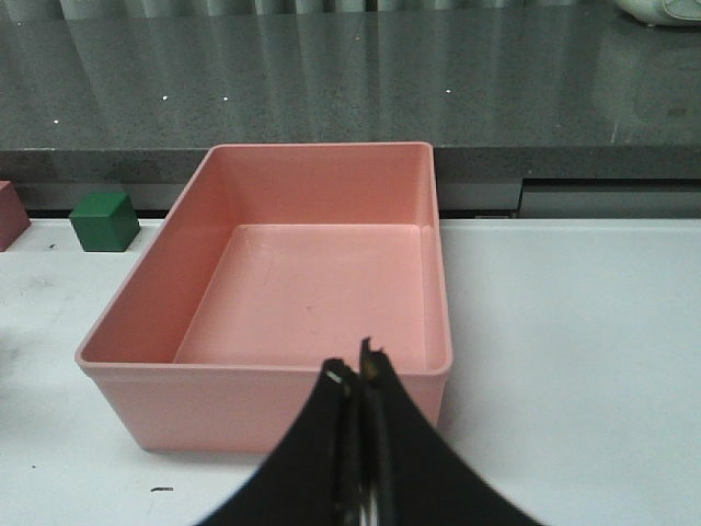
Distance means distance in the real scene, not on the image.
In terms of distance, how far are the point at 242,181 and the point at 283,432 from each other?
317 mm

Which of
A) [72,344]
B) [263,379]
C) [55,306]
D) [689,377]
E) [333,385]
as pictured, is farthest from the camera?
[55,306]

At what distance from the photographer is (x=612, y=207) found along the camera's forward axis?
61.9cm

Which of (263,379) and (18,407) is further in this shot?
(18,407)

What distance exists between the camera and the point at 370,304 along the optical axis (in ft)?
1.700

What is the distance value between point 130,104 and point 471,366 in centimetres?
55.7

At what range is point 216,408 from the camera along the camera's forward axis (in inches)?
14.22

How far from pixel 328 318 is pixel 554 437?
0.214 metres

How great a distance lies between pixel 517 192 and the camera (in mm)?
618

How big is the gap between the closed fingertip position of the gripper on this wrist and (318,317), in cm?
39.4

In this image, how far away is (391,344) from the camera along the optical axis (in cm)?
47.5

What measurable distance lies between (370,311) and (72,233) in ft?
1.256

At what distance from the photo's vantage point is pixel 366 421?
0.094 metres

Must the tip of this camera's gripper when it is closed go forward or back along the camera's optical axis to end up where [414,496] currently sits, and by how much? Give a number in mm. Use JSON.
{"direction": "back", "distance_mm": 50}

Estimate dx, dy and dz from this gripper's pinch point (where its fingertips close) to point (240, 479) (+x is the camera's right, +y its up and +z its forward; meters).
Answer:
(-0.079, -0.130, 0.268)

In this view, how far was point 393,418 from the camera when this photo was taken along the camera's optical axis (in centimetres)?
8.7

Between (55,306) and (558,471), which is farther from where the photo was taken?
(55,306)

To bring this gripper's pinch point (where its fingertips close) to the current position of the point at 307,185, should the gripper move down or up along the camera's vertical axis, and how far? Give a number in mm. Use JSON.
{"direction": "up", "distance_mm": 104}

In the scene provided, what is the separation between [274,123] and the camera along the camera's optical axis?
0.659 metres

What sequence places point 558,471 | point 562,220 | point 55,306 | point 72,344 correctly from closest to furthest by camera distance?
1. point 558,471
2. point 72,344
3. point 55,306
4. point 562,220

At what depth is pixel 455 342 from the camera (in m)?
0.478

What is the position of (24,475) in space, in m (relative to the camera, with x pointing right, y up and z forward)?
(-0.235, -0.164, 0.396)

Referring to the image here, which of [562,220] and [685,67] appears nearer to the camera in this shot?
[562,220]

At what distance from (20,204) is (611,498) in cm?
67.9

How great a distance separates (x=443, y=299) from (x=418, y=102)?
1.274ft

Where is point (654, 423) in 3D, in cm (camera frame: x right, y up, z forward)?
(22.7, -12.8, 40.3)

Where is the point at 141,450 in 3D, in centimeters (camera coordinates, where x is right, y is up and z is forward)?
(-15.4, -15.0, 40.8)
